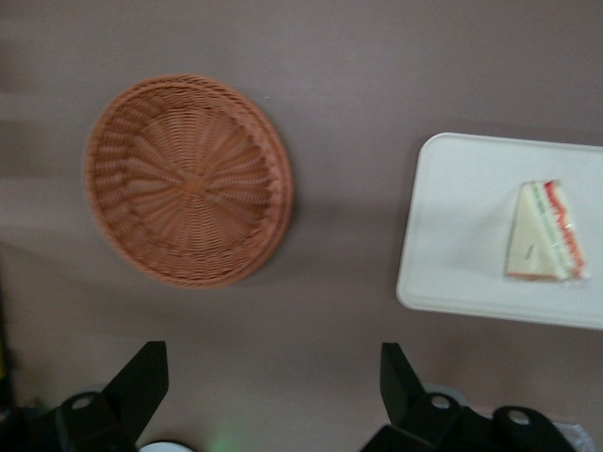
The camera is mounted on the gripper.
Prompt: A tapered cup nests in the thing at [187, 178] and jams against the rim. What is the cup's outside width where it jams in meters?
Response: approx. 0.273 metres

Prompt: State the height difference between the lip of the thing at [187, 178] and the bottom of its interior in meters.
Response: approx. 0.045 metres

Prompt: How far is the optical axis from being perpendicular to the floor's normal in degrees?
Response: approx. 75°

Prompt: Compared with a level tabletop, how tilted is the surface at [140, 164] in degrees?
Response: approx. 4°

